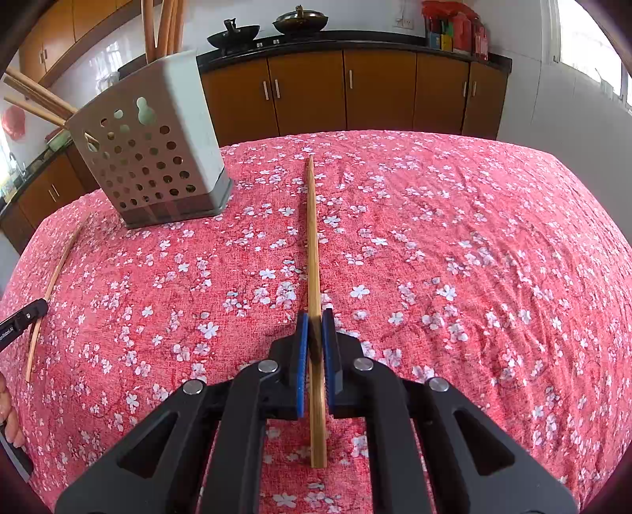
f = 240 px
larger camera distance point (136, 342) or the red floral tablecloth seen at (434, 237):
red floral tablecloth seen at (434, 237)
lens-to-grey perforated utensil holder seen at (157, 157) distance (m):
0.152
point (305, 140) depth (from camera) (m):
0.283
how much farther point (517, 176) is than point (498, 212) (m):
0.044
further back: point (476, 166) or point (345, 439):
point (476, 166)
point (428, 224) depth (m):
0.174
